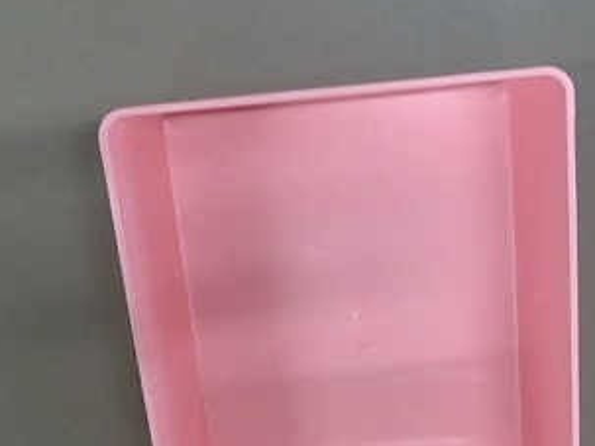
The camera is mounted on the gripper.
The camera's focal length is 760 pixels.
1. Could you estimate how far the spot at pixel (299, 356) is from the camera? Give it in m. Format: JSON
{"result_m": 0.521}
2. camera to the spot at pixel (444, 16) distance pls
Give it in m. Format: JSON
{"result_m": 0.464}
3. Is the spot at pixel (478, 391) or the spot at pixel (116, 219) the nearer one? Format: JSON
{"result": "spot at pixel (116, 219)"}
